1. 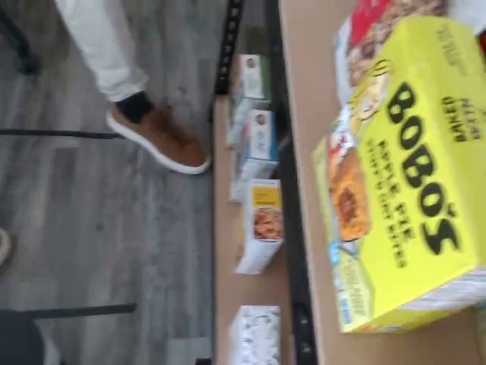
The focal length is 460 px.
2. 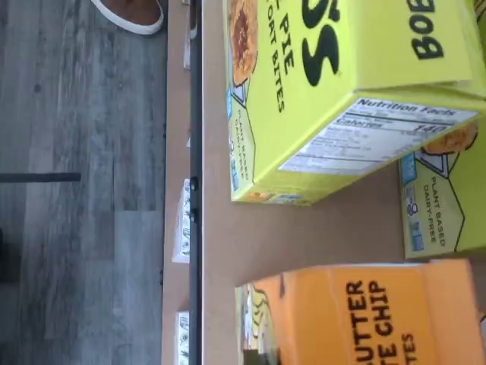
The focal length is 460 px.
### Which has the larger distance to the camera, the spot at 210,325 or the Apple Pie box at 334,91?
The spot at 210,325 sits farther back.

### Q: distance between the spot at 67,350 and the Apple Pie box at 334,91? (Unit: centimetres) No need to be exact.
Estimated: 89 cm.

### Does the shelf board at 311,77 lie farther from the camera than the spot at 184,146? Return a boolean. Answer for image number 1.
false

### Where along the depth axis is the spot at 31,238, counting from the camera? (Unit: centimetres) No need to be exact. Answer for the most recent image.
It's roughly 91 cm from the lens.

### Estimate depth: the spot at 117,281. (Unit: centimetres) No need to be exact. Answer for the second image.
The camera is 92 cm from the spot at 117,281.

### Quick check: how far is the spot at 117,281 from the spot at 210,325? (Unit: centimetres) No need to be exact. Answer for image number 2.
Somewhere around 73 cm.

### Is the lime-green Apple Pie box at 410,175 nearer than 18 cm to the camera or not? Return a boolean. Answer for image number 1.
false

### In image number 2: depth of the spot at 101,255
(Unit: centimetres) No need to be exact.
93 cm, roughly.

